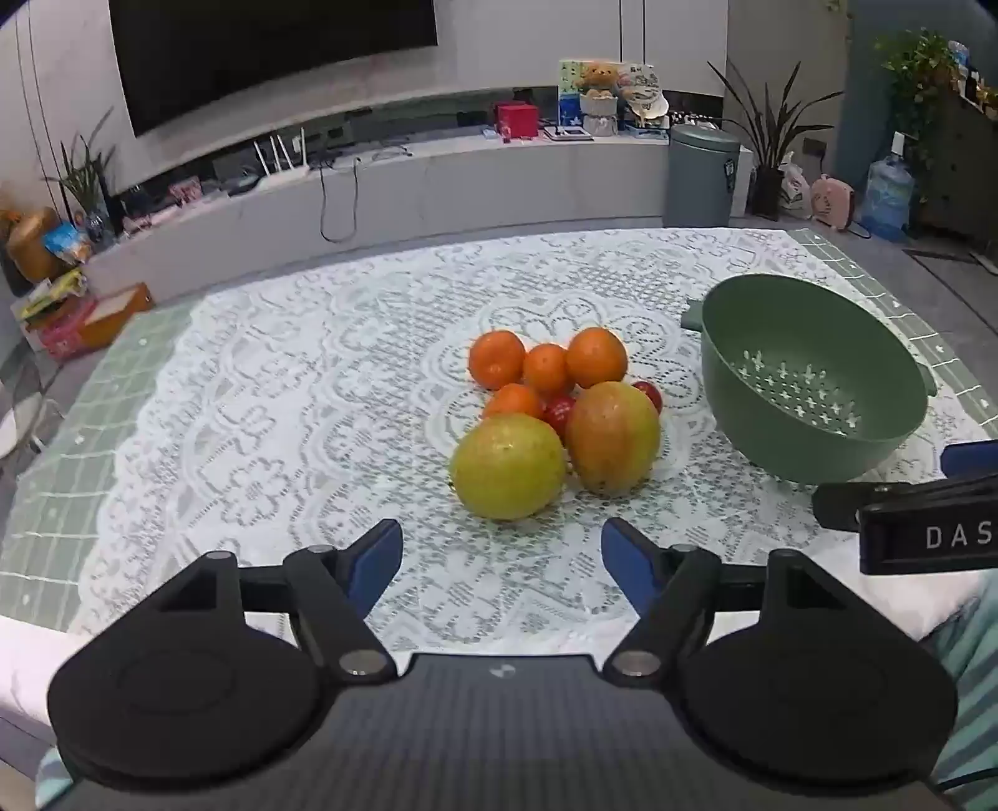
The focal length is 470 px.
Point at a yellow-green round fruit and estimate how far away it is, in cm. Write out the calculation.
Pixel: (507, 468)
Edge pixels: (455, 490), (560, 443)
Size in the image = sqrt((560 - 455)^2 + (490 - 443)^2) = 115 px
Real size ≈ 6.7 cm
Distance = focal length * real size / size in the image = 470 * 6.7 / 115 = 27.4 cm
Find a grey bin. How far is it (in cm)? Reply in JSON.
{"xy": [702, 156], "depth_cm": 123.6}
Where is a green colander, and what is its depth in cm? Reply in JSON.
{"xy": [812, 387], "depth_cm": 35.5}
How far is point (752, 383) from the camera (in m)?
0.364
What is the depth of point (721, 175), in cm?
126.3
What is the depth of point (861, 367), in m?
0.314
